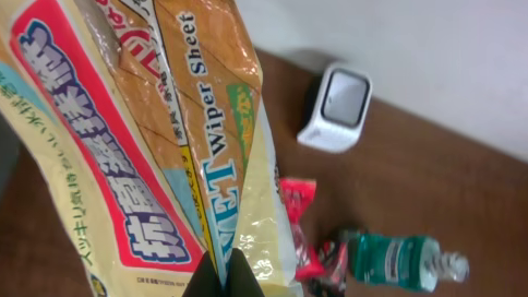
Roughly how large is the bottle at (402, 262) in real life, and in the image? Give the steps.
True size ~ 17.3 cm
Endpoints: (350, 261), (468, 265)
Apparent size = sqrt((468 - 350)**2 + (265 - 261)**2) = 118 px
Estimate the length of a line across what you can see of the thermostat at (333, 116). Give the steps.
True size ~ 13.4 cm
Endpoints: (325, 150), (345, 69)
Apparent size = sqrt((345 - 325)**2 + (150 - 69)**2) = 83 px
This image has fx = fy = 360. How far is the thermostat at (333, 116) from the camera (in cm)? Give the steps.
Distance from the camera = focal length * true size / apparent size = 360 * 13.4 / 83 = 58.1 cm
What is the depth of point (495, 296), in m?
0.647
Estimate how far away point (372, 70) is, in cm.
60.7
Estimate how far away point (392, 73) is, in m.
0.604
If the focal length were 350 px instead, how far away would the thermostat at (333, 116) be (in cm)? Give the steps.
Distance from the camera = focal length * true size / apparent size = 350 * 13.4 / 83 = 56.5 cm
